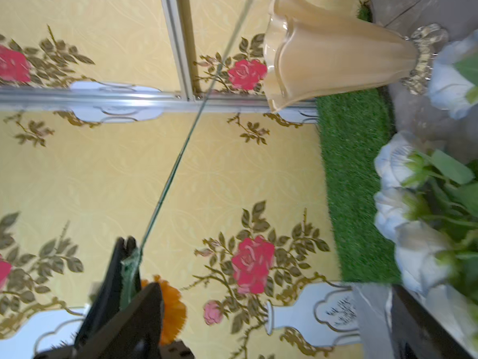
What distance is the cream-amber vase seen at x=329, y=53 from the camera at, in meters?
That's 0.313 m.
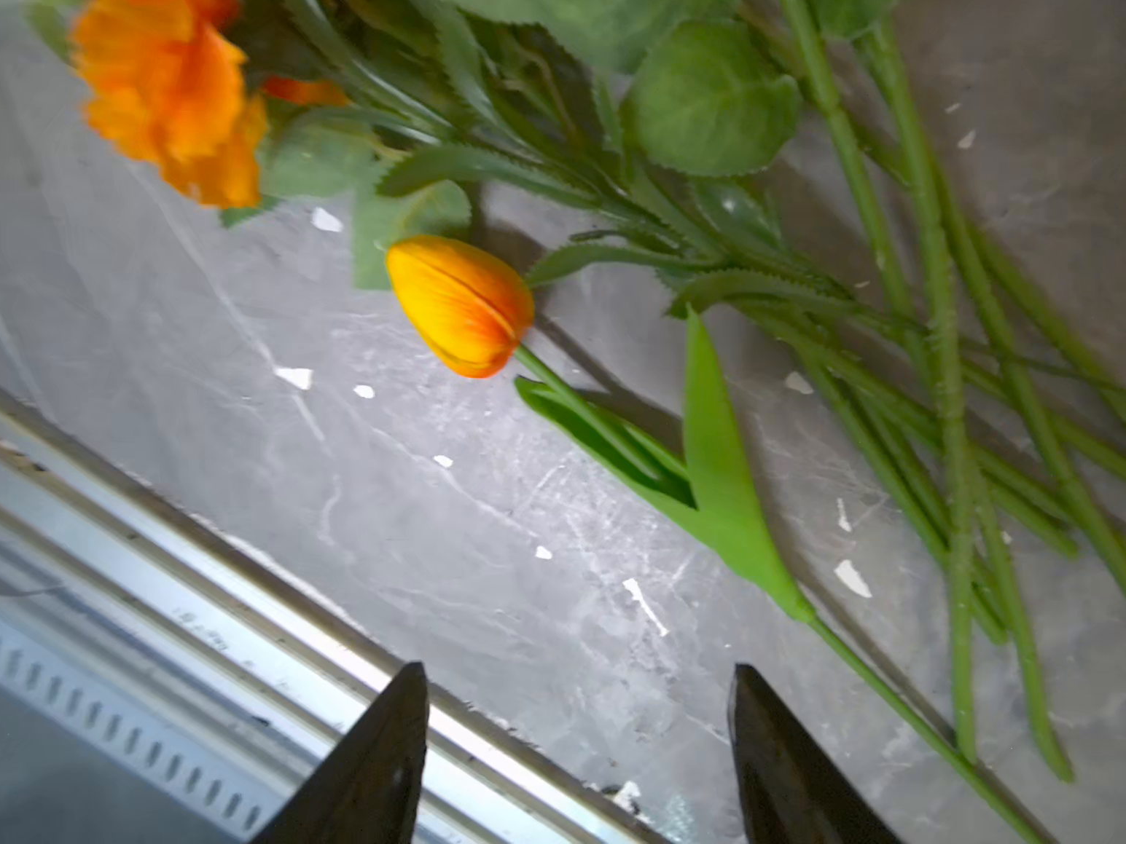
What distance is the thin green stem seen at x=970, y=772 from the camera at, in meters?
That's 0.183 m.
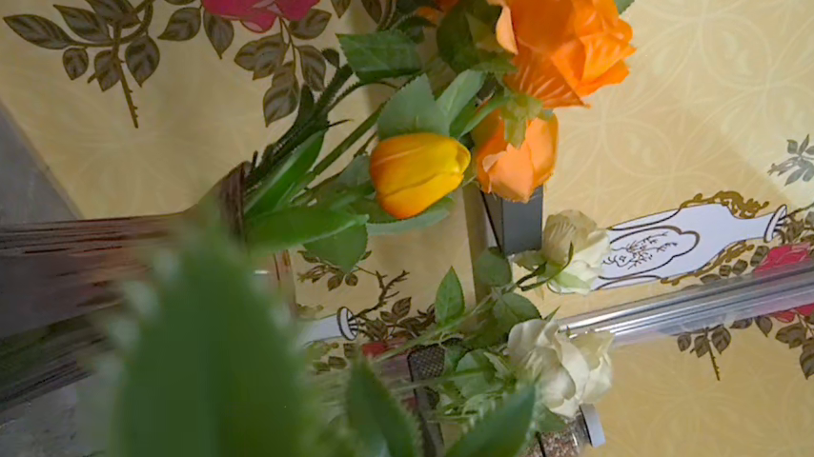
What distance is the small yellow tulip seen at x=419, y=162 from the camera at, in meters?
That's 0.282 m.
